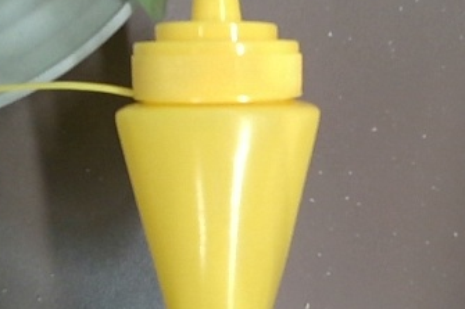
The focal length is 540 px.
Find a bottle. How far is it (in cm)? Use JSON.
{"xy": [217, 133], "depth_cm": 10.8}
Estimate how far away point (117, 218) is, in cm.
20.7
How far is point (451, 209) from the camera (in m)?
0.300
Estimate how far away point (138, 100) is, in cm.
11.6
